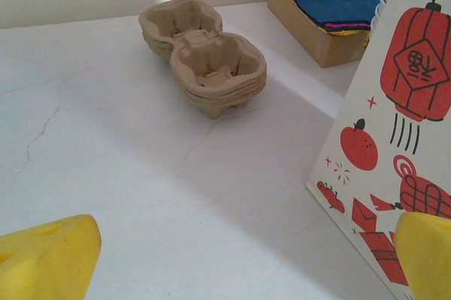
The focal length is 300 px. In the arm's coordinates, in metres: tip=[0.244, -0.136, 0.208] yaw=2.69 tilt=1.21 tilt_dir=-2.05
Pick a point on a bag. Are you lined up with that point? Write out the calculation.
Bag: at (410, 112)
Spot straight below the gripper: below the image
Gap right in the image ~ 0.098 m
Gap up in the image ~ 0.081 m
Image right, in the arm's axes = (cos(yaw), sin(yaw)) = (cos(2.69), sin(2.69)) = (-0.900, 0.436)
Image up, in the arm's axes = (-sin(yaw), cos(yaw)) = (-0.436, -0.900)
Move = gap right * image right + gap up * image up = 0.098 * (-0.900, 0.436) + 0.081 * (-0.436, -0.900) = (-0.124, -0.030) m
Goal = tip + move = (0.244, -0.136) + (-0.124, -0.030) = (0.120, -0.166) m
Length of the move = sqrt((-0.124)**2 + (-0.030)**2) = 0.128 m
Lined up (within 0.02 m)? 0.128 >= 0.02, so no
